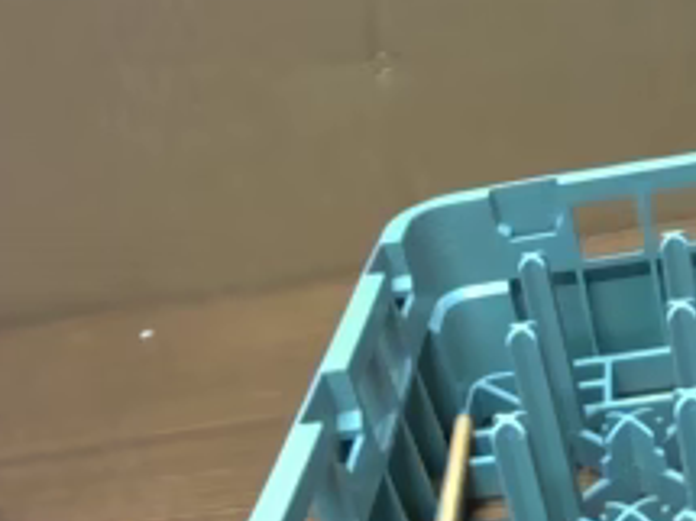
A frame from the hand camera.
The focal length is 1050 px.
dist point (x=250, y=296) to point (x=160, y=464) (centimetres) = 17.6
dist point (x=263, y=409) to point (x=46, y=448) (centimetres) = 11.2
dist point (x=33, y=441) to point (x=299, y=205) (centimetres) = 19.5
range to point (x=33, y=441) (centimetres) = 58.9
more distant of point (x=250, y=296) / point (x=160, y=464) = point (x=250, y=296)
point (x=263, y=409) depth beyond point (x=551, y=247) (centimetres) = 11.0
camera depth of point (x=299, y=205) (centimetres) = 66.4
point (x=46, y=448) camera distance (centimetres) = 57.7
